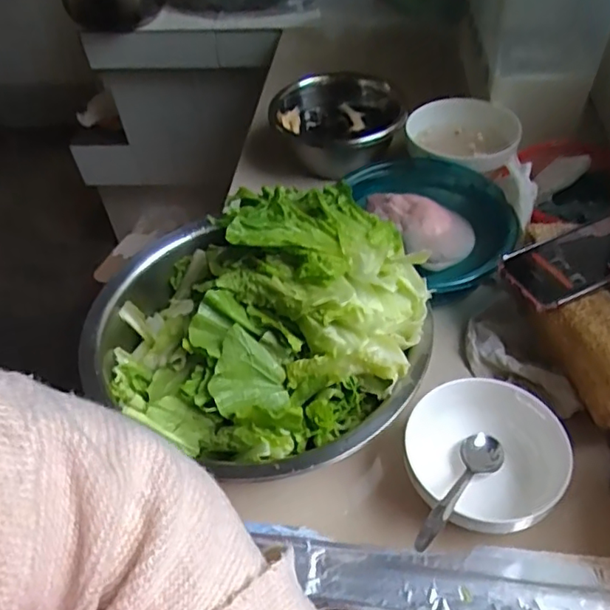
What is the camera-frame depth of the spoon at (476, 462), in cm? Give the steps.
Opposite edges: (502, 445), (414, 541)
Real size across the line of sight ≈ 10.4 cm
Size in the image = sqrt((502 - 414)^2 + (541 - 445)^2) = 130 px
Focal length ≈ 590 px
Distance from the camera = focal length * real size / size in the image = 590 * 10.4 / 130 = 47.2 cm
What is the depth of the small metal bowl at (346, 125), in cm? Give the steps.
Opposite edges: (298, 159), (389, 83)
Real size across the line of sight ≈ 17.2 cm
Size in the image = sqrt((389 - 298)^2 + (159 - 83)^2) = 119 px
Distance from the camera = focal length * real size / size in the image = 590 * 17.2 / 119 = 85.3 cm
